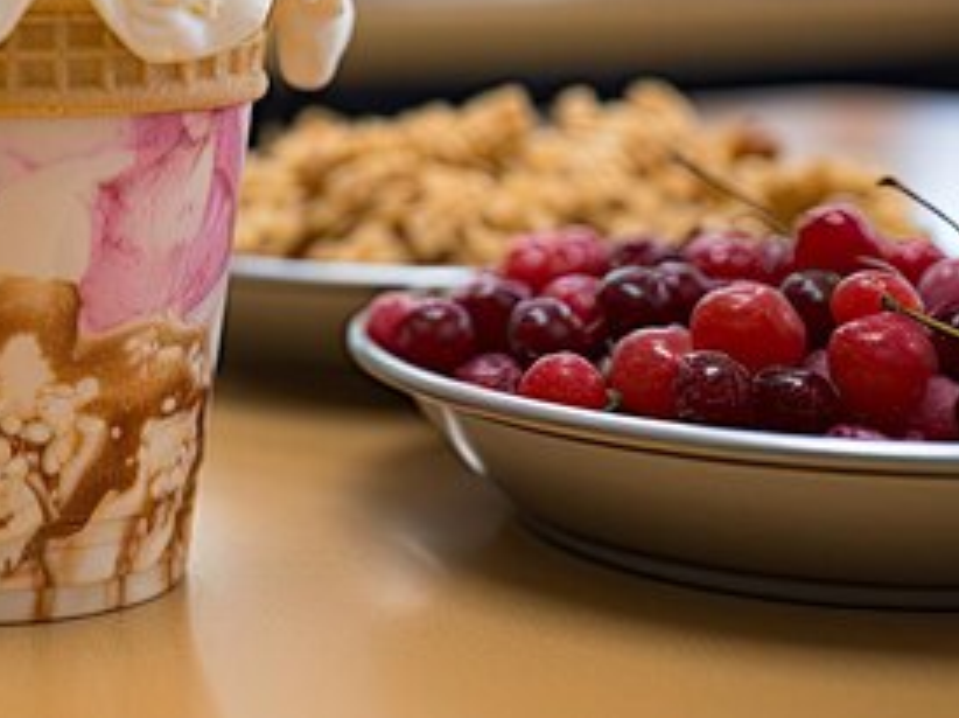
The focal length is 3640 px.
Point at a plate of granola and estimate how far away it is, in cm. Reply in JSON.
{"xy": [491, 201], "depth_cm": 81.8}
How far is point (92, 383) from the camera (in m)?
0.60
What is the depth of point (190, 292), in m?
0.62
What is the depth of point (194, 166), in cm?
61.1
